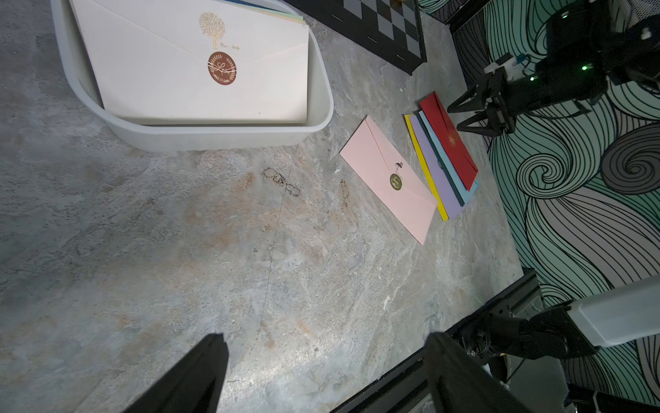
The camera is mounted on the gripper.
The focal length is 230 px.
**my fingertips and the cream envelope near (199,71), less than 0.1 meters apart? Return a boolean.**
false

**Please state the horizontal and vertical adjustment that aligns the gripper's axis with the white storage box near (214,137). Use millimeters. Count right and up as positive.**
-113, 44

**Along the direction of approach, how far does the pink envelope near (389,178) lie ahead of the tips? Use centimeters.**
33.7

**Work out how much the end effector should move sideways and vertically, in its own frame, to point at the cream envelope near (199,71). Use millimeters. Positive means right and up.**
-131, 100

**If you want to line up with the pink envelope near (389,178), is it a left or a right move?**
right

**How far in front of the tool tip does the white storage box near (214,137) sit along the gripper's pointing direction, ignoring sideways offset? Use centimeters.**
17.9

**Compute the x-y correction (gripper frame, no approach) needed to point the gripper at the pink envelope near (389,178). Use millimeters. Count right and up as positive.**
116, -53

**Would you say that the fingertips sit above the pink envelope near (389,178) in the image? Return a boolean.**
false

